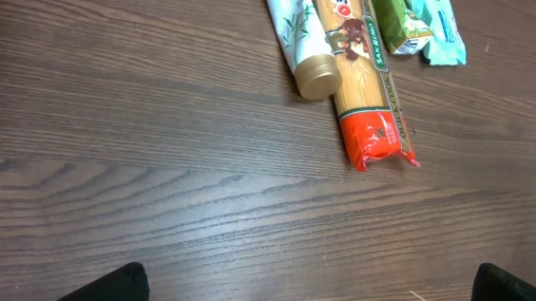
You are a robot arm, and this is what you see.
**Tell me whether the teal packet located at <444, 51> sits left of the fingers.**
No

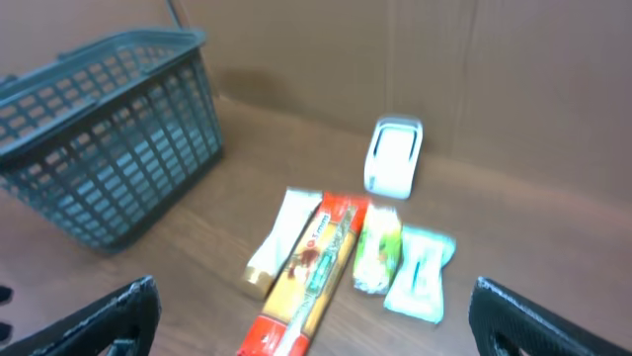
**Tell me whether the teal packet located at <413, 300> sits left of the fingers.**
No

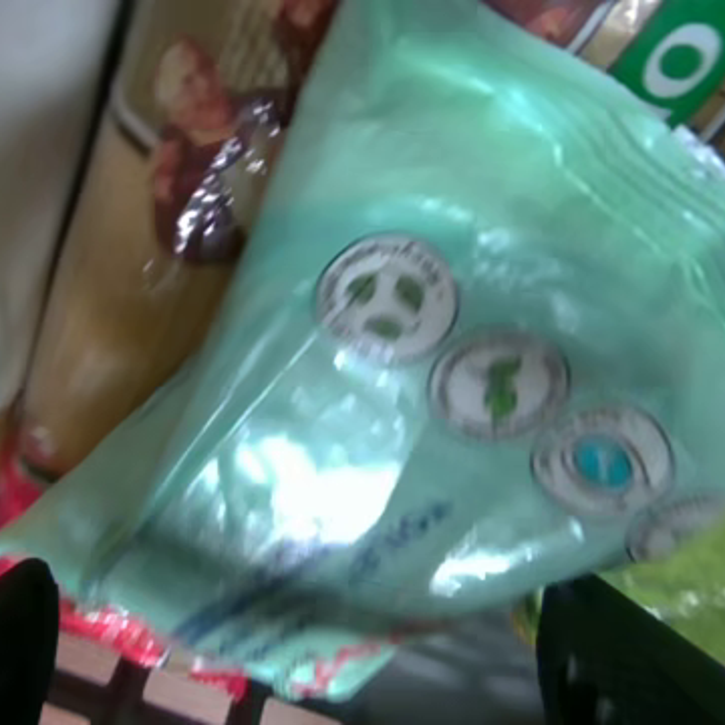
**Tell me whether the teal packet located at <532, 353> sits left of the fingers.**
No

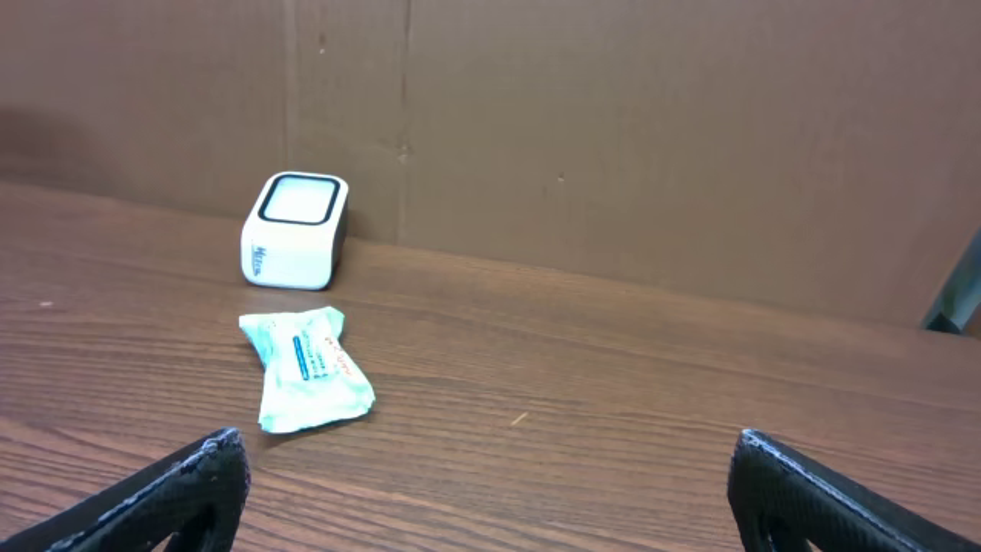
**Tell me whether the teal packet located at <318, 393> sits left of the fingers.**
Yes

